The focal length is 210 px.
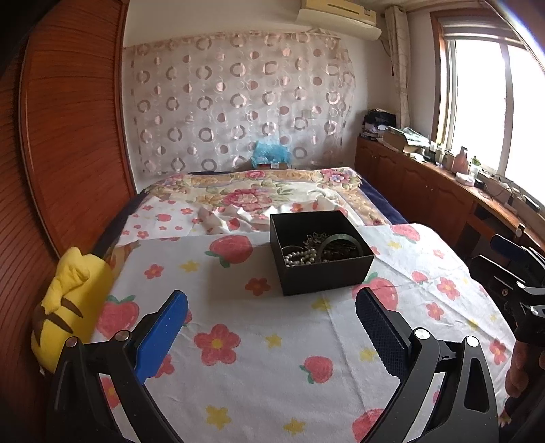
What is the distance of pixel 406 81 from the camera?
4.462ft

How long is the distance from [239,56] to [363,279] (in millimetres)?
2080

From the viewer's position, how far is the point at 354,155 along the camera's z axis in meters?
2.140

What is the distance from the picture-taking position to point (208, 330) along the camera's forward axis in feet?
0.744

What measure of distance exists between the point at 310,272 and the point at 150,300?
0.752 ft

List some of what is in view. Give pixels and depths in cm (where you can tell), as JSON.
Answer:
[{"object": "smooth dull-green bangle", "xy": [339, 237]}, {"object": "box", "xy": [320, 252], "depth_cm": 31.2}]

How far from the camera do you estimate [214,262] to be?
0.327 m

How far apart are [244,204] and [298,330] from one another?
0.903 metres

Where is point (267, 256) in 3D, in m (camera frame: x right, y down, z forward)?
(-0.007, 0.041, 0.344)

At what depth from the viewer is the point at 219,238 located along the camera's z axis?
380 mm

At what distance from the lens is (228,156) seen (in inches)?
77.95

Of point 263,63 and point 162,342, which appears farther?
point 263,63

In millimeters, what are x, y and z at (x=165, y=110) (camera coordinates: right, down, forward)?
(-1028, -1162, 1583)

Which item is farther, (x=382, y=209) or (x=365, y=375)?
(x=382, y=209)

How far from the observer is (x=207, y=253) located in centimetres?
34.8

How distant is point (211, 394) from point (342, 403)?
0.443 ft

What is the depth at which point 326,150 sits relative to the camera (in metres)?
2.015

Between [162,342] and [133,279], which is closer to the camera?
[162,342]
